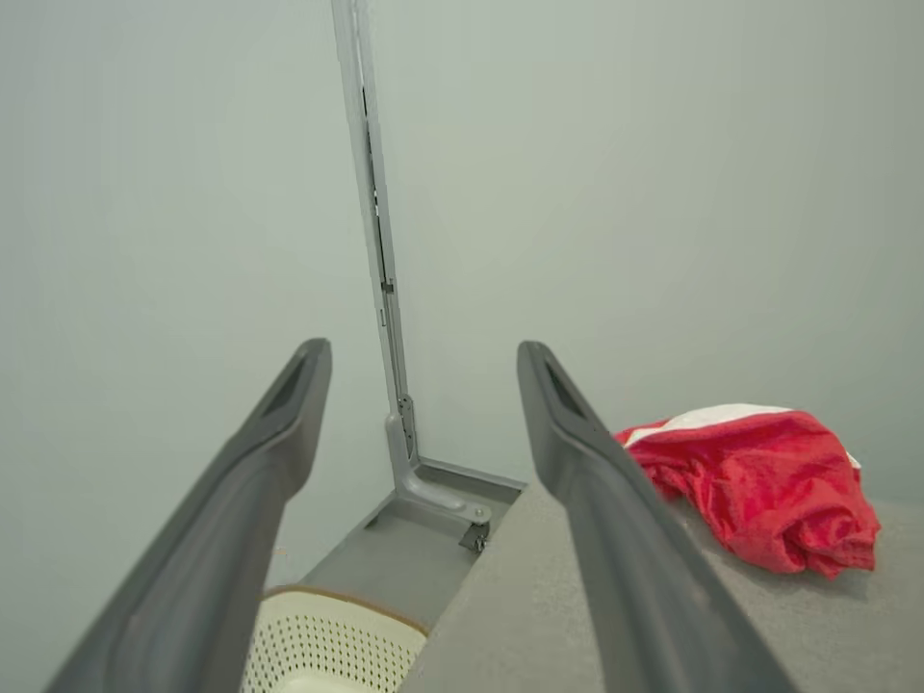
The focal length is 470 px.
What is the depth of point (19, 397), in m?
0.457
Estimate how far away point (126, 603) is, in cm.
5.6
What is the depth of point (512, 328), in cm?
87.6
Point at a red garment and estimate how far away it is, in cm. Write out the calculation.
Position in the image: (761, 468)
Edge pixels: (715, 536), (815, 418)
Span in pixels = sqrt((815 - 715)**2 + (536 - 418)**2) = 155 px
Actual span ~ 12.9 cm
Distance from the camera = focal length * actual span / span in pixels = 470 * 12.9 / 155 = 39.1 cm
